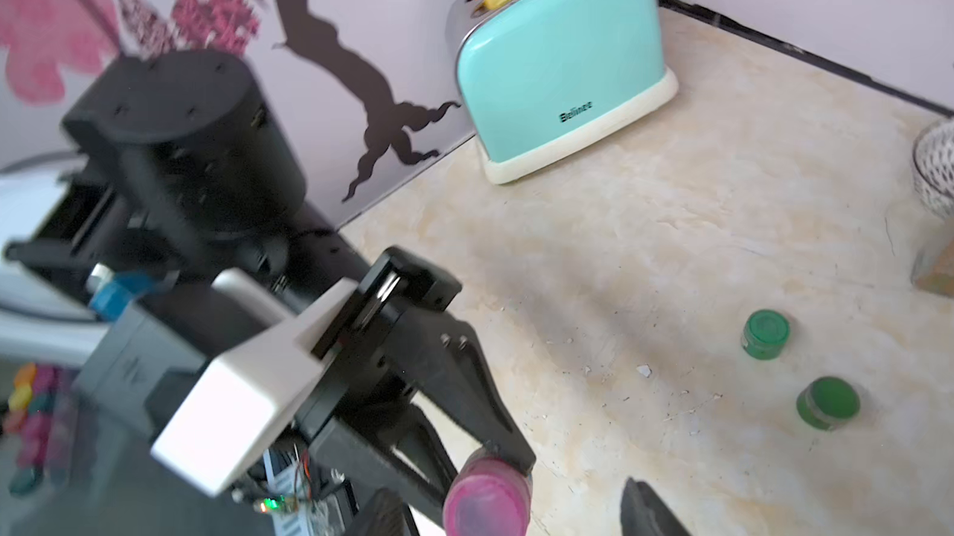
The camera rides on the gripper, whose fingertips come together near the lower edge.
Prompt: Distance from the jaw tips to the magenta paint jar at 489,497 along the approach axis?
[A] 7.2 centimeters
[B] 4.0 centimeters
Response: [B]

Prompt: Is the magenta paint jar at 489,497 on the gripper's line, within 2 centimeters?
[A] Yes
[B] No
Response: [B]

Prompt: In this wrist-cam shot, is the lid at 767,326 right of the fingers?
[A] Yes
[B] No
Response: [A]

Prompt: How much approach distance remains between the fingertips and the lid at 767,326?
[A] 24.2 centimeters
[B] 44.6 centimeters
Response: [A]

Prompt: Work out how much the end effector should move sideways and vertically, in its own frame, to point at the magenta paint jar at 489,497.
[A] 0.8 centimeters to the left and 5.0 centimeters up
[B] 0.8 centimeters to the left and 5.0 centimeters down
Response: [B]

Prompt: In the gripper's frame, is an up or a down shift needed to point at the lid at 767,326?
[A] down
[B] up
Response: [A]

